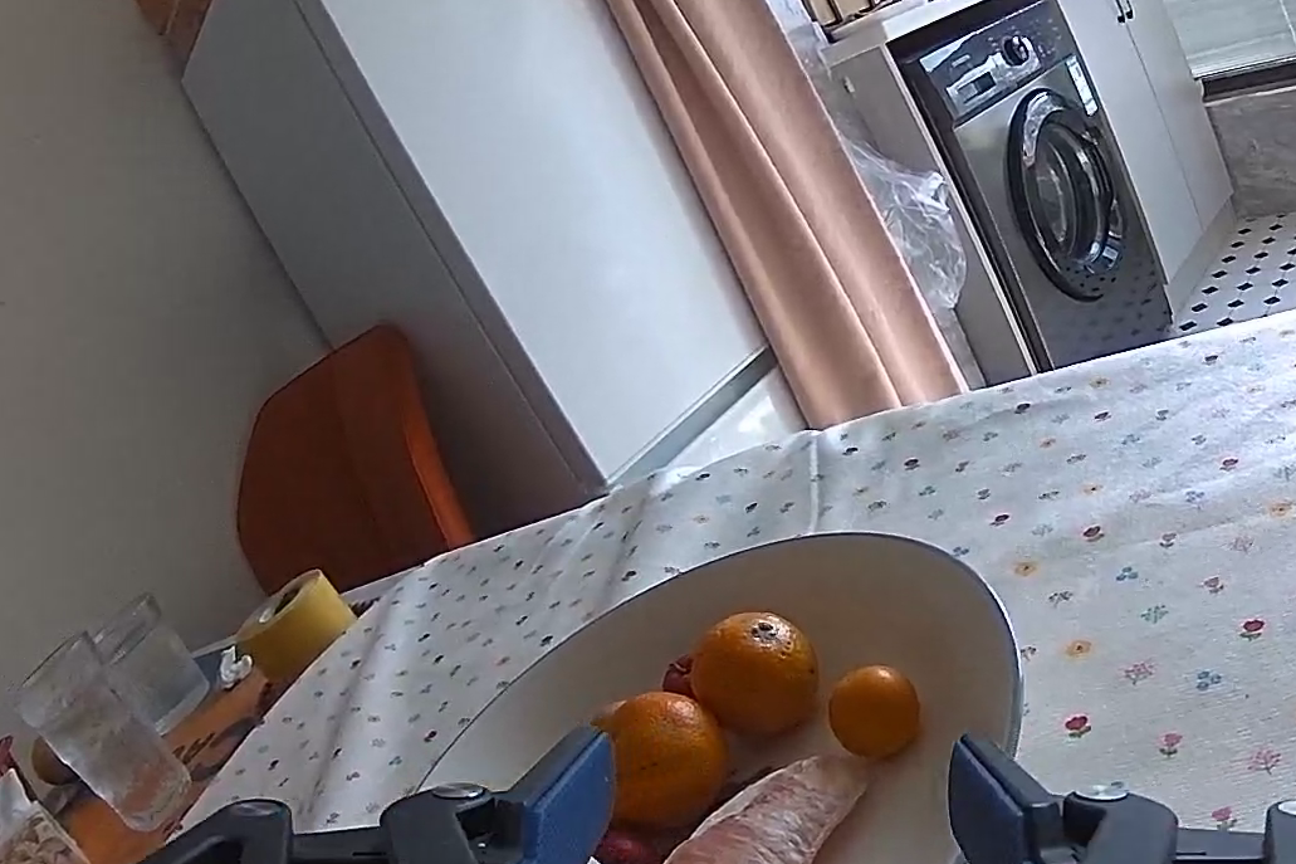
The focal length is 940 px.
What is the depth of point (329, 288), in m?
1.200
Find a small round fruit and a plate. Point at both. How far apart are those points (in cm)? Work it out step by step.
Small round fruit: pixel (871, 712), depth ≈ 24.7 cm
Plate: pixel (871, 598), depth ≈ 27.9 cm
Gap across the image ≈ 2.8 cm
Depth gap = 27.9 - 24.7 = 3.2 cm
Straight-line distance = √(gap across the image² + depth gap²) = √(2.8² + 3.2²) = 4.3 cm
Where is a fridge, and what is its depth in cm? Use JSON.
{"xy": [424, 105], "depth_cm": 90.8}
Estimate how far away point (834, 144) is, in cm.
119.8
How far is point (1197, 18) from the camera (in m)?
2.154
